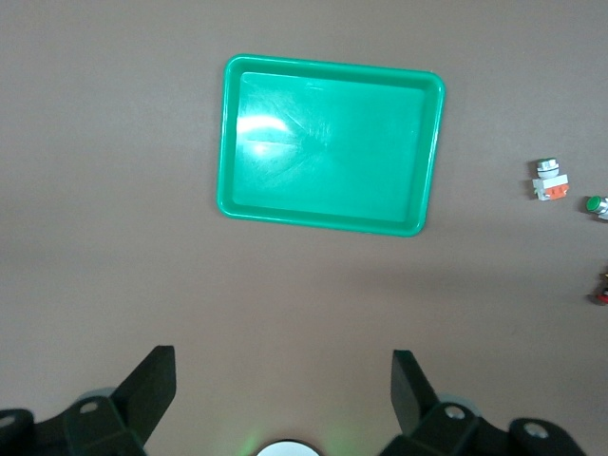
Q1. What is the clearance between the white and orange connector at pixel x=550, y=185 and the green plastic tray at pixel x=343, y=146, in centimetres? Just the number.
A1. 17

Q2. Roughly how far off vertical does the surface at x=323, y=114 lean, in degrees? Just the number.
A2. 89

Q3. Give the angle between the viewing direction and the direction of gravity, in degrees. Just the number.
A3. 10

